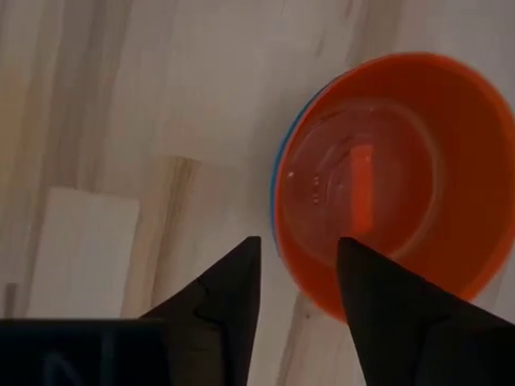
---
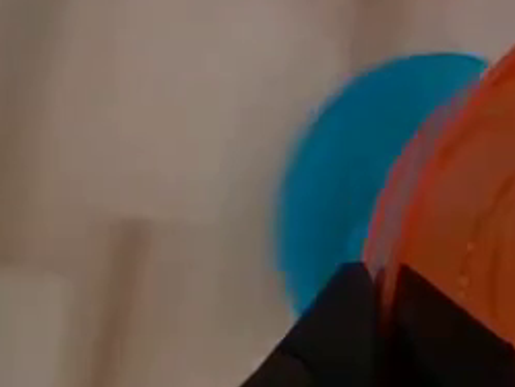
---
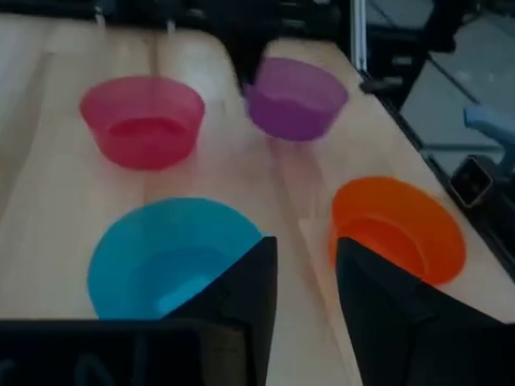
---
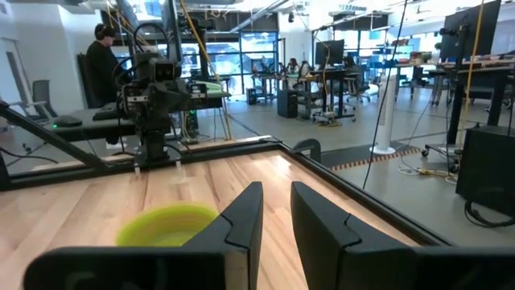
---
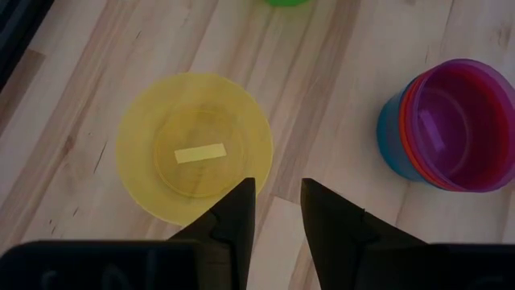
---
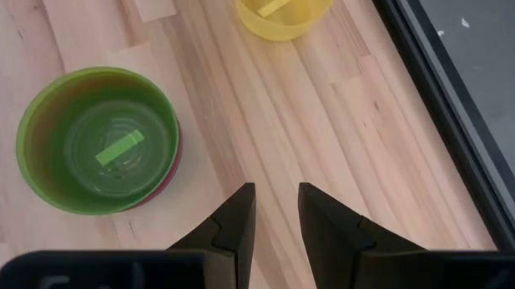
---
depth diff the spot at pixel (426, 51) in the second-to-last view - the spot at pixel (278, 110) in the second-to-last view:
45 mm.
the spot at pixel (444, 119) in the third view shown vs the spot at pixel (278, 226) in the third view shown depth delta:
1640 mm.
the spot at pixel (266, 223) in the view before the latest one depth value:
242 mm.
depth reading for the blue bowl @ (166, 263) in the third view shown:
280 mm.
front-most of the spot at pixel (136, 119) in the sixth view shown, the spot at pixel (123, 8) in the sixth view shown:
The spot at pixel (136, 119) in the sixth view shown.
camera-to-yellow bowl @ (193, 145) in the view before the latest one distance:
235 mm.
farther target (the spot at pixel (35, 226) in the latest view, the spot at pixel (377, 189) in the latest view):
The spot at pixel (377, 189) in the latest view.
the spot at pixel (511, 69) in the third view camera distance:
2611 mm.
